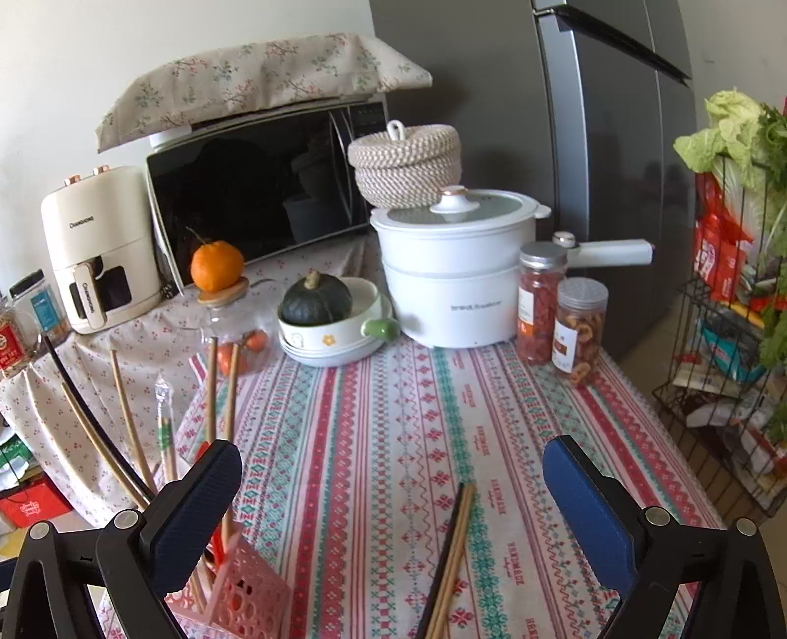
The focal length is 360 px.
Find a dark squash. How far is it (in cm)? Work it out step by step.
Pixel: (318, 300)
Edge pixels: (284, 298), (351, 298)
Apparent size = 351 - 284 = 67 px
Physical size ≈ 9.6 cm
Depth = focal length * physical size / apparent size = 360 * 9.6 / 67 = 51.6 cm
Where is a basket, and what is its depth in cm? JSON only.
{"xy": [403, 167], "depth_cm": 45.4}
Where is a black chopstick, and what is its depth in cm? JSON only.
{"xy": [457, 500], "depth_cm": 30.0}
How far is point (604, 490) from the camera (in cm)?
7.3
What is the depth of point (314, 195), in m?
0.632
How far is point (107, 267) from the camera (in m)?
0.500
